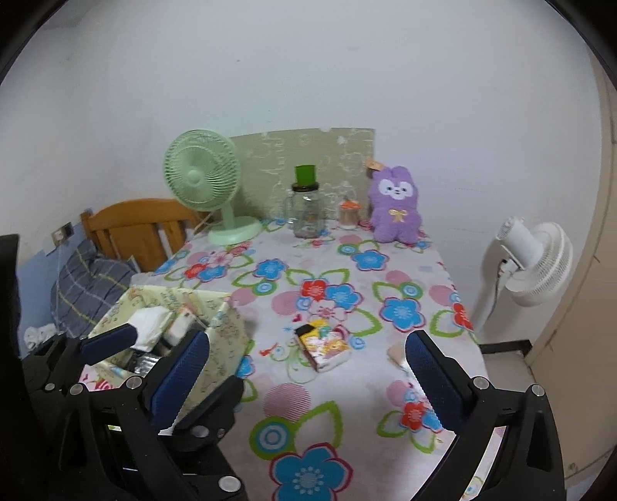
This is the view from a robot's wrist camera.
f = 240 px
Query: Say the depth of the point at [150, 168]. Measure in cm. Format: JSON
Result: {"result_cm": 73.3}
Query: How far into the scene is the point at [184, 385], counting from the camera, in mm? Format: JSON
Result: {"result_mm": 79}
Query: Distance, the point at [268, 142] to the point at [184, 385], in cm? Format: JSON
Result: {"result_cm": 70.1}
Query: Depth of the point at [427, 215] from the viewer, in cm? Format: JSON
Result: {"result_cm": 66.5}
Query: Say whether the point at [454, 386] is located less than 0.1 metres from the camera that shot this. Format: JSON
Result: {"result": true}
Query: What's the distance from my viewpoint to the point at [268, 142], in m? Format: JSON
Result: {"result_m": 0.641}
